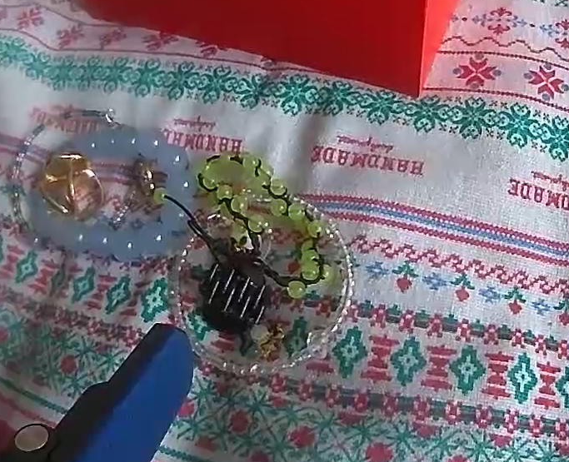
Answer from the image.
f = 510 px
Between pixel (16,214) and pixel (112,424), the one closer to the camera is pixel (112,424).
The camera sees pixel (223,19) at a depth of 7.7 in.
Pixel (16,214) and pixel (489,72) sit about 8.0 in from each other.
From the camera's viewpoint, the closer of pixel (421,295) and pixel (465,72) is pixel (421,295).
The camera sees pixel (489,72) at a depth of 7.1 in.
Seen from the camera, pixel (52,338) lies at a depth of 6.7 in.
Straight-line distance, pixel (421,295) to pixel (52,338): 5.1 in.
